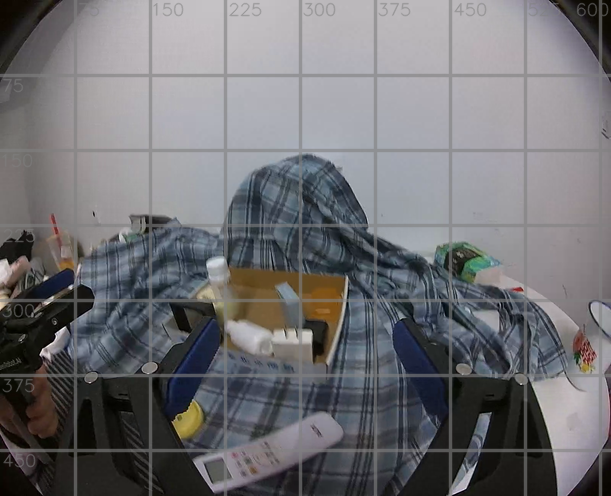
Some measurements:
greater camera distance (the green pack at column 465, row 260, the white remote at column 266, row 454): green pack
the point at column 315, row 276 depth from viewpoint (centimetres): 39.4
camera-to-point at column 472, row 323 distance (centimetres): 24.3
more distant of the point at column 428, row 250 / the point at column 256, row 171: point at column 428, row 250
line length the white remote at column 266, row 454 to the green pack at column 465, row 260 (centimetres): 44.7
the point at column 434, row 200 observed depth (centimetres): 47.9
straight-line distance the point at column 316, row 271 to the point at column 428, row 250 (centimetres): 30.6
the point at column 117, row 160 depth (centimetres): 59.9
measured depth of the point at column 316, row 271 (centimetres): 43.3
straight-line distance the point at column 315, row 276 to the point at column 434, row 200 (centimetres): 33.8
